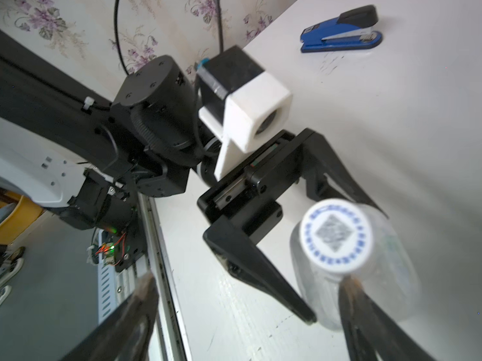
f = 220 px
- To tow the blue stapler toward the nearer side edge of the picture, do you pull it right?
(A) yes
(B) no
- A
- Leaving out the nearer of the white cap located at (335,226) and the blue stapler to the camera, is the blue stapler the one left?
(A) yes
(B) no
- A
- Which way should the camera pan to push the blue stapler further from the centre of the view, left or right?
(A) left
(B) right
- A
- If the camera's far clipping plane were pulled steadily inward, which of the blue stapler or the white cap located at (335,226) would get clipped first?
(A) the blue stapler
(B) the white cap
- A
